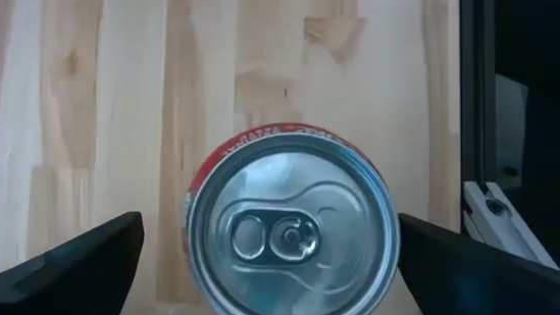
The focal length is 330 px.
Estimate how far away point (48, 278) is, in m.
0.063
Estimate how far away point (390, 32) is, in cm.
20.7
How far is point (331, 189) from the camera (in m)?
0.087
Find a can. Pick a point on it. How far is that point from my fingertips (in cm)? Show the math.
Where the fingertips would meet: pixel (267, 227), depth ~ 11.0 cm
Can: pixel (291, 226), depth ~ 8.6 cm
Forward = object depth - fingertip depth = 8.6 - 11.0 = -2.4 cm
Right of the fingertips ~ 0.4 cm
Down from the fingertips ~ -0.4 cm
Straight-line distance = sqrt(forward**2 + right**2 + down**2) = sqrt((-2.4)**2 + 0.4**2 + (-0.4)**2) = 2.5 cm
